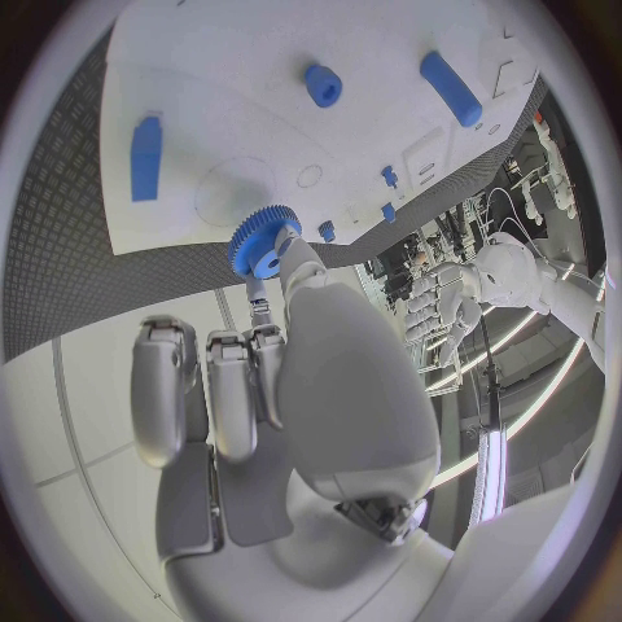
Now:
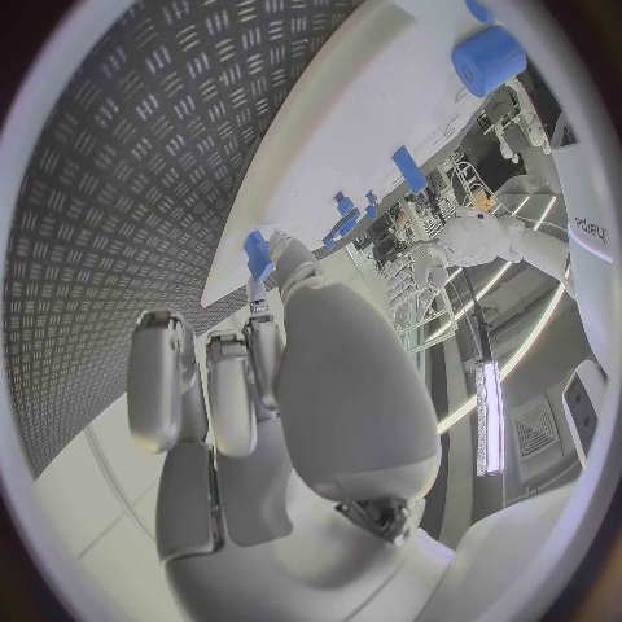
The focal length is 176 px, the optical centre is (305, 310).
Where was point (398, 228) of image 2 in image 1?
[414, 266]
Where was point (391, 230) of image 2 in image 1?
[407, 265]
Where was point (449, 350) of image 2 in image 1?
[447, 406]
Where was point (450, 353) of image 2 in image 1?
[448, 409]
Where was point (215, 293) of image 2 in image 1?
[133, 229]
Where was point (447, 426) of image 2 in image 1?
[435, 485]
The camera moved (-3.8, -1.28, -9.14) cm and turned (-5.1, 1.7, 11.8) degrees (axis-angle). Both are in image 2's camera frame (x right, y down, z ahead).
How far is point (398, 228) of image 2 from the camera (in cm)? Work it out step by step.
Match in image 1: (414, 266)
Lens distortion: too large to triangulate
Depth by eye ≈ 167.6 cm
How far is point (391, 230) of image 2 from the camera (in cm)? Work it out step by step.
Match in image 1: (407, 265)
Lens distortion: too large to triangulate
Depth by eye ≈ 169.8 cm
